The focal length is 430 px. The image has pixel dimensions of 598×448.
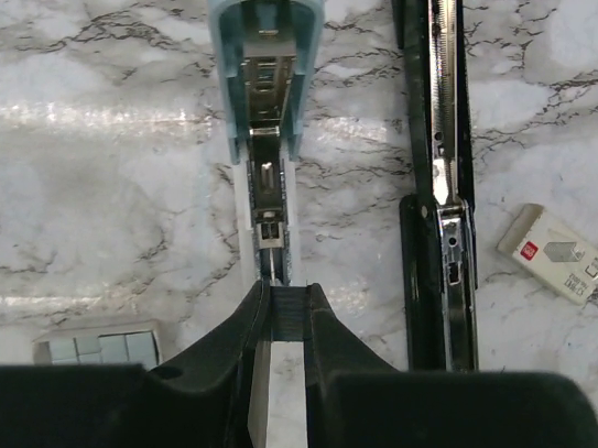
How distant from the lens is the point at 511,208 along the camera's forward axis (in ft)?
0.77

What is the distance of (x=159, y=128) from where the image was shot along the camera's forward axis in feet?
0.68

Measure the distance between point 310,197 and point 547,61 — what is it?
14.6 centimetres

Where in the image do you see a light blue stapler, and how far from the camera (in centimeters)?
(267, 78), 12.5 centimeters

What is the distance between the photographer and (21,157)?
0.20 metres

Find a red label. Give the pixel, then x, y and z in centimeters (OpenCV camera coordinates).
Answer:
(530, 251), at (12.2, 1.4, 22.2)

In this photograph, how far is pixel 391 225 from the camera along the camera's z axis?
0.23 m

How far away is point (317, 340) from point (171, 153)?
0.15 metres

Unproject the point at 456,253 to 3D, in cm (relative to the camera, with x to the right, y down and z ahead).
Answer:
(7.6, 1.4, 20.7)

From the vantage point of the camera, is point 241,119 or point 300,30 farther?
point 241,119

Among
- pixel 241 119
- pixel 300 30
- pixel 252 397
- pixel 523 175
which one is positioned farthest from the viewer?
pixel 523 175

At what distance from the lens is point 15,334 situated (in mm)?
213

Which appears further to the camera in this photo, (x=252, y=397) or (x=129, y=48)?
(x=129, y=48)

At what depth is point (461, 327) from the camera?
212mm

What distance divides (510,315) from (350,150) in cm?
13.4

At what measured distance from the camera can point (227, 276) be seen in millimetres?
222

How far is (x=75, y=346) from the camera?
0.21 metres

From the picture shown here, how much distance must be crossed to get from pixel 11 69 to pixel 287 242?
147 millimetres

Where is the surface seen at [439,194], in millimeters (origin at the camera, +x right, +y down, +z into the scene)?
(67, -14, 203)
